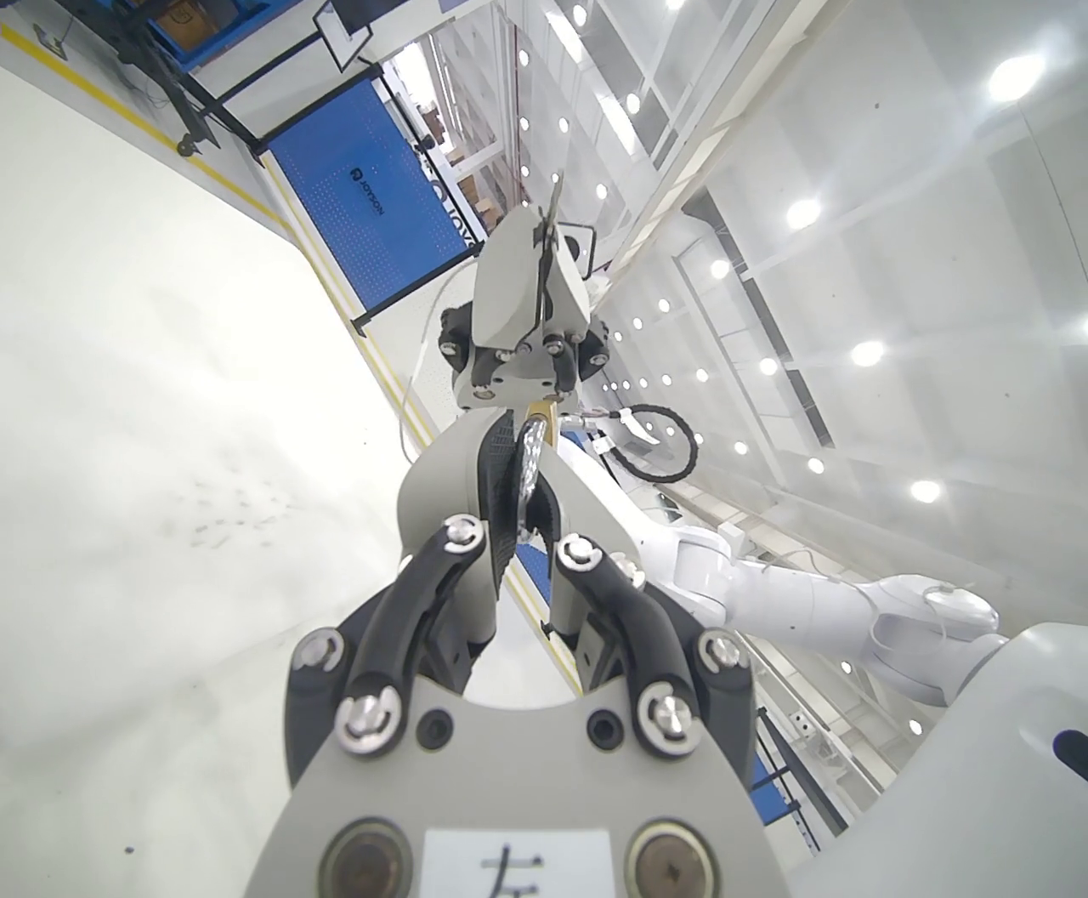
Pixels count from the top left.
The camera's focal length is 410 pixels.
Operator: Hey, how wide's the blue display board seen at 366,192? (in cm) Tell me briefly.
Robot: Something like 90.1 cm.
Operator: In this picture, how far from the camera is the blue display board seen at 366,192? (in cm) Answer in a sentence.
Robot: I'd estimate 293.9 cm.
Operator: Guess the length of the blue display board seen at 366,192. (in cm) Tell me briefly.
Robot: Probably 141.5 cm.
